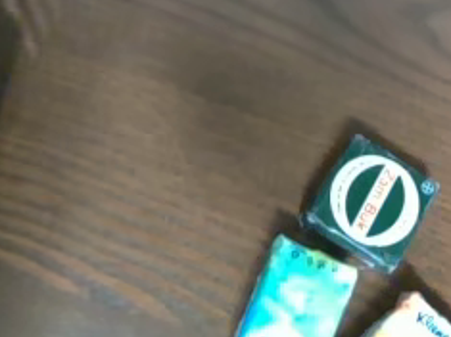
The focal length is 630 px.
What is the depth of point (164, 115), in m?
0.404
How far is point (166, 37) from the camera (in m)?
0.416
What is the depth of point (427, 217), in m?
0.407
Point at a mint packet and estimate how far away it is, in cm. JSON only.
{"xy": [306, 284], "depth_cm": 35.5}
